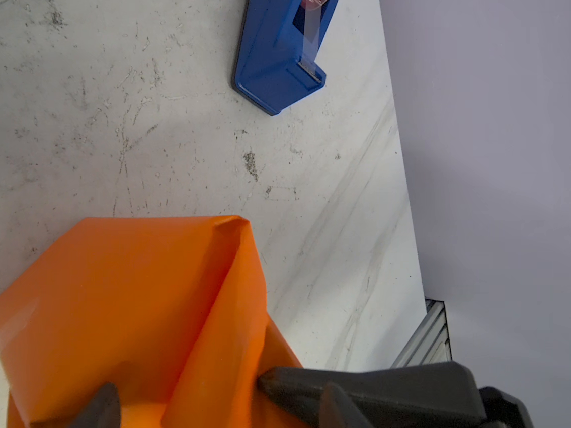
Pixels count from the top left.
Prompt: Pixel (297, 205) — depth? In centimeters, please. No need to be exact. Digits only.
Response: 38

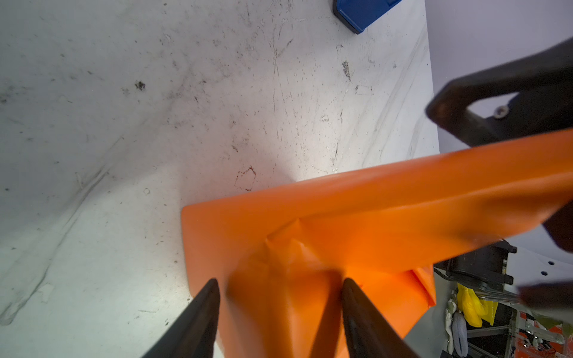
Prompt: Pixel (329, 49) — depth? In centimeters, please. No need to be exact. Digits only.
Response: 27

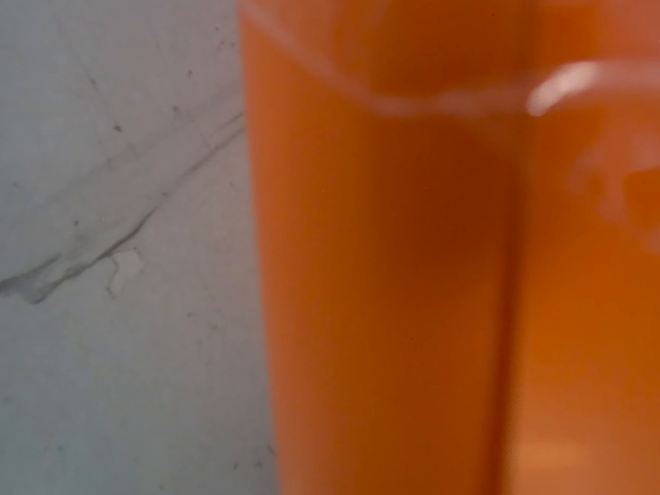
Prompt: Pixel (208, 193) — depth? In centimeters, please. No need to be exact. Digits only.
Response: 9

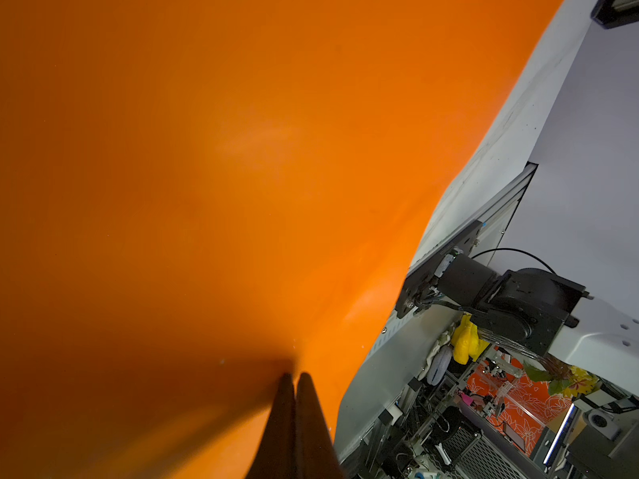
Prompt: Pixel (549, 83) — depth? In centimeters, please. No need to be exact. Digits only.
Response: 39

